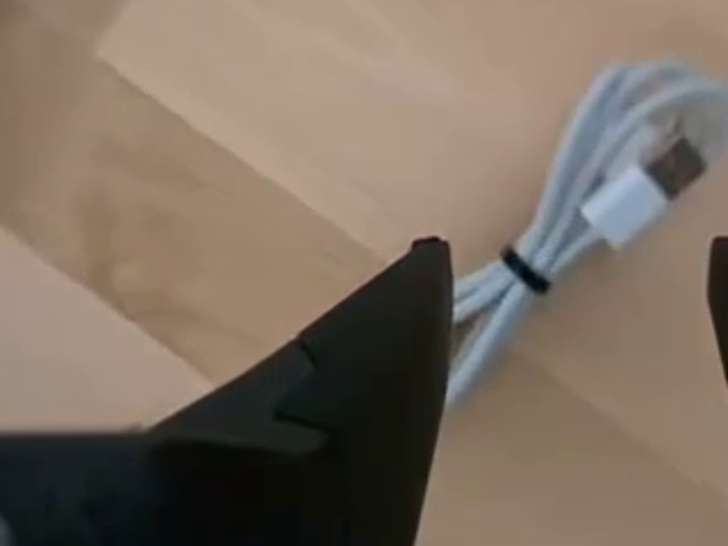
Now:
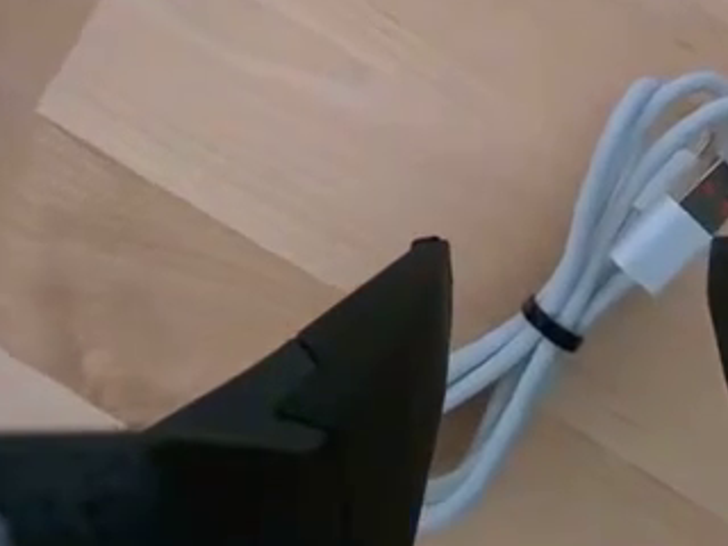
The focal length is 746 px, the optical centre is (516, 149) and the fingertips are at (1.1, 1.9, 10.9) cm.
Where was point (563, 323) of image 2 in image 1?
[535, 269]
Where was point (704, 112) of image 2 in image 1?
[668, 93]
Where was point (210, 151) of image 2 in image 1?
[242, 100]
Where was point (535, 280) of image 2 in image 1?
[513, 231]
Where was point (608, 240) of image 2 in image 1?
[579, 198]
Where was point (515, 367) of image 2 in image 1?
[491, 304]
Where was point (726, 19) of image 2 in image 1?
[695, 10]
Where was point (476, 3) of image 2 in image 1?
out of view
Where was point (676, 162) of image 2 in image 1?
[642, 136]
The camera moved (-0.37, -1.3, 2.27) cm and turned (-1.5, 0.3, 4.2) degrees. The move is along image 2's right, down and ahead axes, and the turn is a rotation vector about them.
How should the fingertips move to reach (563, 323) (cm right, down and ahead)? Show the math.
In image 1: (535, 269)
Lens distortion: small
Without the rotation = (535, 269) rotated by (1.5, -0.3, -4.2) degrees = (539, 247)
Shift in y = 247 - 323 = -76 px
Pixels from centre = 247 - 149 = 98 px
Depth = (focal length * move down - pixels from centre * move ahead) / shift = (746 * (-1.3) - 98 * 2.27) / (-76) = (-969.8 - 222.46) / (-76) = -1192.26 / (-76) = 15.7 cm
Right of the camera = (x - centre x) * depth / focal length = (563 - 516) * 15.7 / 746 = 1.0 cm
Down from the camera = (y - centre y) * depth / focal length = (323 - 149) * 15.7 / 746 = 3.7 cm
From the fingertips = (right, down, depth) - fingertips = (1.0, 3.7, 15.7) - (1.1, 1.9, 10.9) = (-0.1, 1.8, 4.8) cm
Would closing now pinch that exact spot? no
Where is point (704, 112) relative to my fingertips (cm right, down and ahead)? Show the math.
In image 1: (668, 93)
Lens distortion: small
Without the rotation = (668, 93) rotated by (1.5, -0.3, -4.2) degrees = (659, 63)
Shift in y = 63 - 112 = -49 px
Pixels from centre = 63 - 149 = -86 px
Depth = (focal length * move down - pixels from centre * move ahead) / shift = (746 * (-1.3) - (-86) * 2.27) / (-49) = (-969.8 - (-195.22)) / (-49) = -774.58 / (-49) = 15.8 cm
Right of the camera = (x - centre x) * depth / focal length = (704 - 516) * 15.8 / 746 = 4.0 cm
Down from the camera = (y - centre y) * depth / focal length = (112 - 149) * 15.8 / 746 = -0.8 cm
From the fingertips = (right, down, depth) - fingertips = (4.0, -0.8, 15.8) - (1.1, 1.9, 10.9) = (2.9, -2.7, 4.9) cm
Would closing now pinch that exact spot? no
